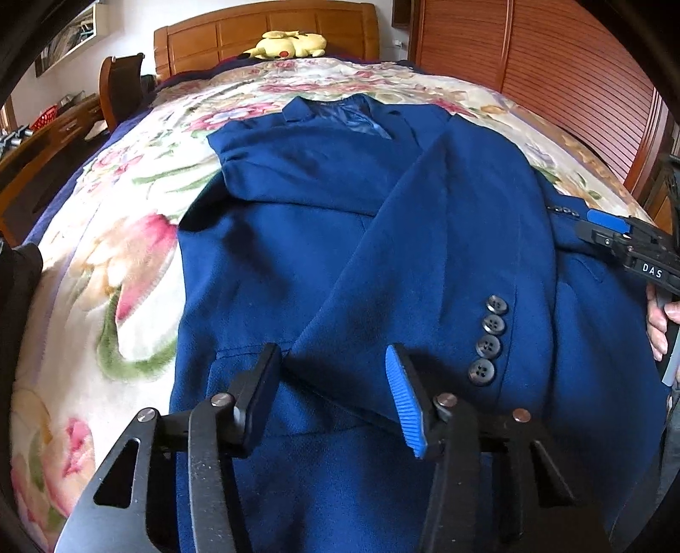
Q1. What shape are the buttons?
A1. The buttons are round.

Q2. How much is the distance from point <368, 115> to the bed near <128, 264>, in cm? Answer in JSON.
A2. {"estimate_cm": 40.1}

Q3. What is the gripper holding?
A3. Nothing, its jaws are open.

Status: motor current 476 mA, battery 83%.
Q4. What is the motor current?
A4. The motor current is 476 mA.

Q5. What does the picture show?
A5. A partly folded blue jacket lies on a bed with a floral cover, seen from a gripper's camera, with a second hand-held gripper at the right.

